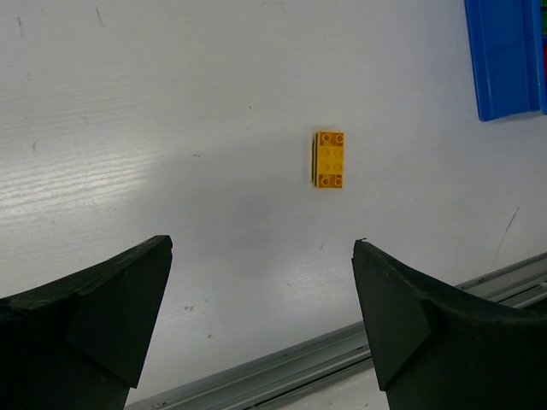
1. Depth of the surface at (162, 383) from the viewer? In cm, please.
35.5 cm
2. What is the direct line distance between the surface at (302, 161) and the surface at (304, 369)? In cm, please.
25.7 cm
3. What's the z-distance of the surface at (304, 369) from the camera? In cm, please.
41.6 cm
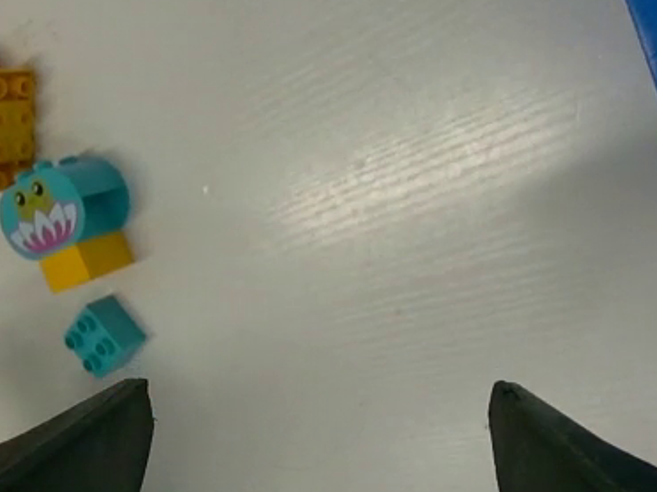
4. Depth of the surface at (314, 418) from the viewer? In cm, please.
33.8 cm
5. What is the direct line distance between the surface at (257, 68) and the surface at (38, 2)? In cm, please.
13.1 cm
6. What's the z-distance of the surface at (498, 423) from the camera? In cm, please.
14.0 cm
